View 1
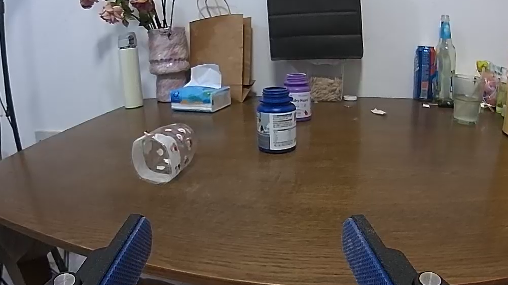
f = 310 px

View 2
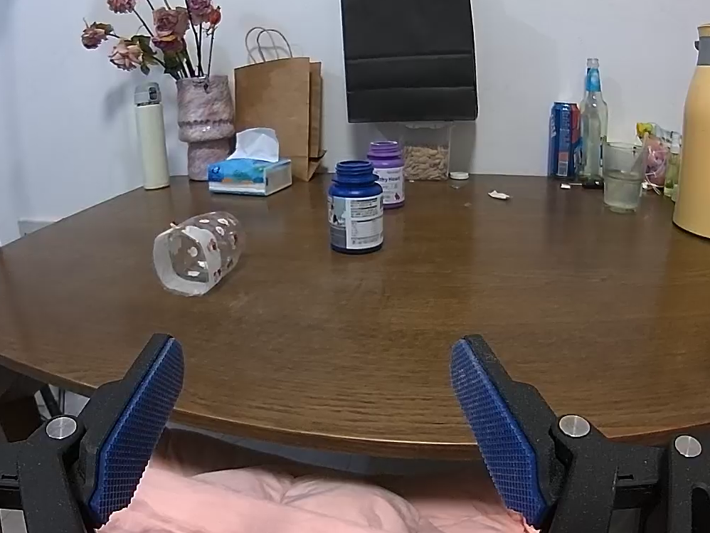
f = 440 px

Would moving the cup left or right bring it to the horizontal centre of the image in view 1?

right

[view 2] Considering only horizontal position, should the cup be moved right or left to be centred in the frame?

left

